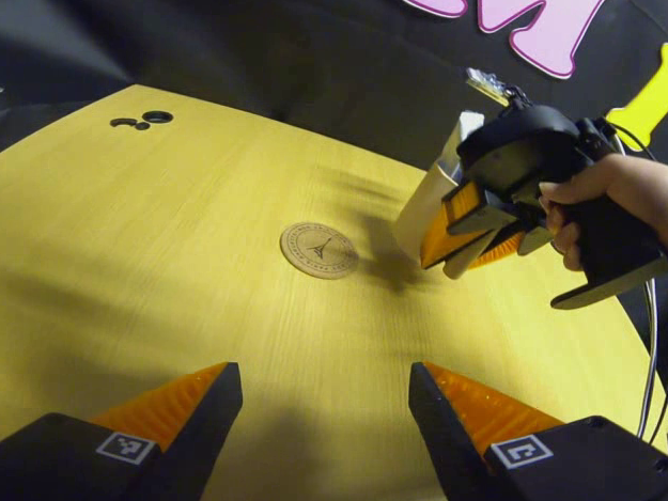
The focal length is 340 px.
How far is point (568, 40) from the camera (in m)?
0.391
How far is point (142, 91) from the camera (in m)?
0.542
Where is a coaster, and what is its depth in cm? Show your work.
Position in the image: (319, 250)
Opposite edges: (280, 235), (357, 266)
Apparent size = sqrt((357 - 280)**2 + (266 - 235)**2) = 83 px
Real size ~ 9.6 cm
Distance = focal length * real size / apparent size = 340 * 9.6 / 83 = 39.3 cm
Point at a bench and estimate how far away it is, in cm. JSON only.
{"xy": [97, 254], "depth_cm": 26.7}
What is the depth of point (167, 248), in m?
0.308
